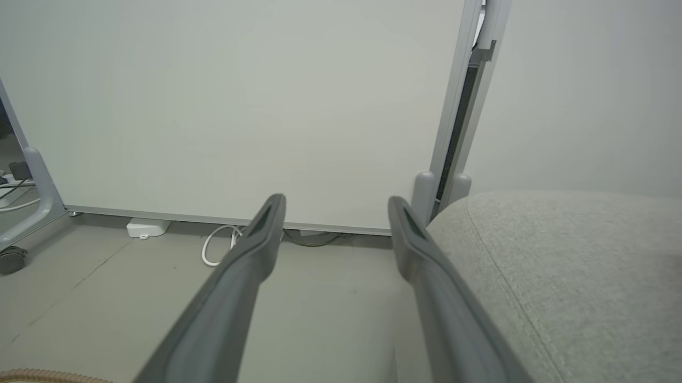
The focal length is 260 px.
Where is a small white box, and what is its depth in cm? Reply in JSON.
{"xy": [143, 227], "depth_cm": 69.0}
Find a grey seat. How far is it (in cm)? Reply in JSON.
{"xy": [565, 257], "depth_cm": 17.7}
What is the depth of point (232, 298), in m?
0.066
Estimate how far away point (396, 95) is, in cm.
49.9
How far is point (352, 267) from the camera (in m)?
0.642
